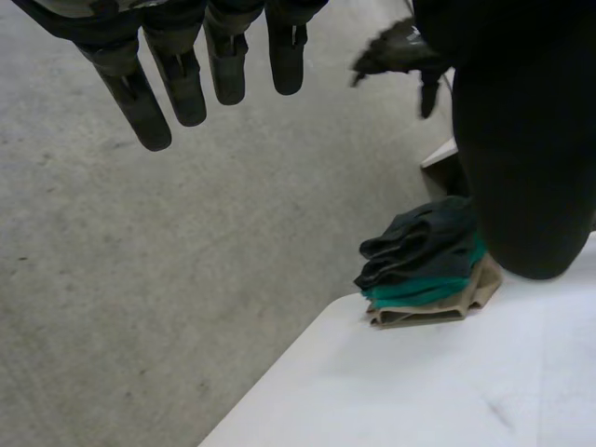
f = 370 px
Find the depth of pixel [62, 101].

67.8 centimeters

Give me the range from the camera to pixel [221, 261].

80.9 centimeters

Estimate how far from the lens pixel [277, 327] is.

86.2 centimeters

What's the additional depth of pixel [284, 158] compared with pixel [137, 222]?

36.2 centimeters

